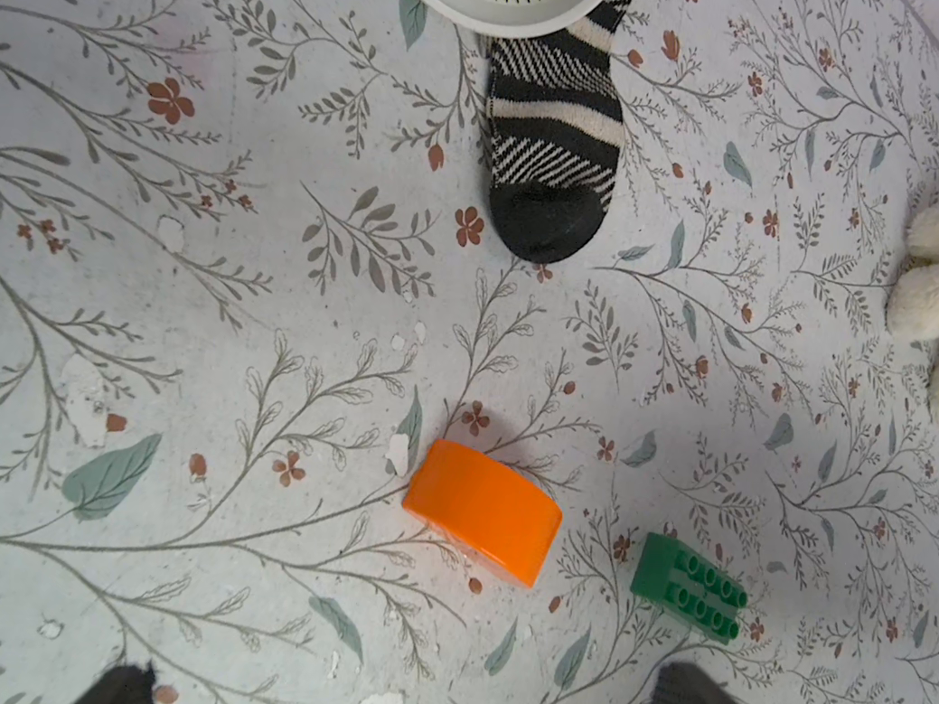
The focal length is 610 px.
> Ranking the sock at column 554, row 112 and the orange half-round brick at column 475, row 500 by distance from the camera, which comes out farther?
sock
